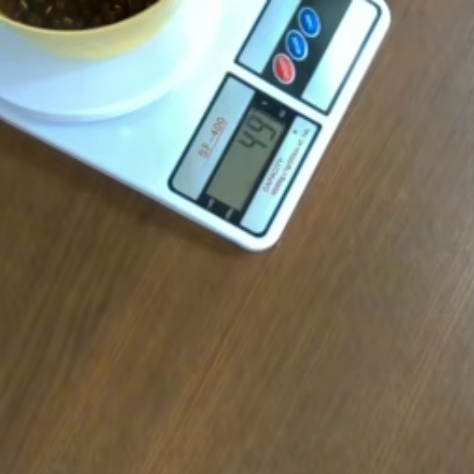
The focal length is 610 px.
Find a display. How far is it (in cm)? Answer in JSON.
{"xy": [260, 131], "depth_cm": 30.8}
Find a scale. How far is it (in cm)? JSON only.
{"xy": [202, 116], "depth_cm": 30.5}
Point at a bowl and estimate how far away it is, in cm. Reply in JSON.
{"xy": [99, 41], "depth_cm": 25.5}
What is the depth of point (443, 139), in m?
0.33
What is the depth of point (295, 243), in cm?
32.2
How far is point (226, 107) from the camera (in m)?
0.31
